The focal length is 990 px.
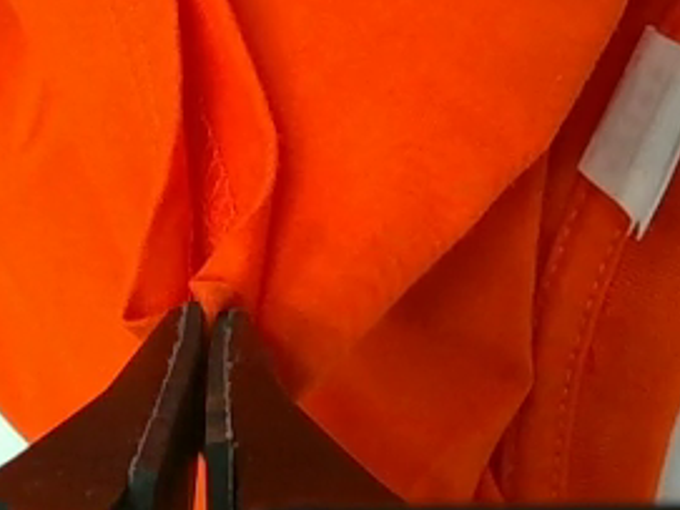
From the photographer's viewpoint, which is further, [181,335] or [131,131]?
[131,131]

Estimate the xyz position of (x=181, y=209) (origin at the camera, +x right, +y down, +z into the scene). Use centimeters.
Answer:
(-2.9, -0.8, 17.7)

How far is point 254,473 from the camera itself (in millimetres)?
86

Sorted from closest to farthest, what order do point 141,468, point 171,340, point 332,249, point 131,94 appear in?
1. point 141,468
2. point 171,340
3. point 332,249
4. point 131,94

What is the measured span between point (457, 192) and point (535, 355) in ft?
0.117

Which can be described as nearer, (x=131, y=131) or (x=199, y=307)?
(x=199, y=307)

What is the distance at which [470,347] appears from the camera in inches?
6.87

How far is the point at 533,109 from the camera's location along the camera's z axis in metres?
0.160

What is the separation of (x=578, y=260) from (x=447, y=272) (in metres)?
0.022

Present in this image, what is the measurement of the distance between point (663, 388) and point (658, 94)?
4.9cm

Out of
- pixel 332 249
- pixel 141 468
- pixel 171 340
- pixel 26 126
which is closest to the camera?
pixel 141 468

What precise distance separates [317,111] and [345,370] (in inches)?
1.79

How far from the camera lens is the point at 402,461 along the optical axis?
6.87 inches

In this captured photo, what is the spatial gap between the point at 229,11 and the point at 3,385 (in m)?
0.119

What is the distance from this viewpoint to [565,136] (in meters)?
0.172

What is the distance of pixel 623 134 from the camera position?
16.5 cm

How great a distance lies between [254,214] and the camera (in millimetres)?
164

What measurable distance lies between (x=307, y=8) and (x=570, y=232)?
61 mm

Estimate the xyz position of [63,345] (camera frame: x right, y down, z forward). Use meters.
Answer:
(-0.064, 0.021, 0.222)

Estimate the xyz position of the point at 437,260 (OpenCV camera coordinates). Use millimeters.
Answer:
(15, 1, 160)

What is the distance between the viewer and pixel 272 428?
0.098 m

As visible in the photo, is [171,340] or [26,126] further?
[26,126]

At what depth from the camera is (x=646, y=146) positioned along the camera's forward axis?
16.3cm
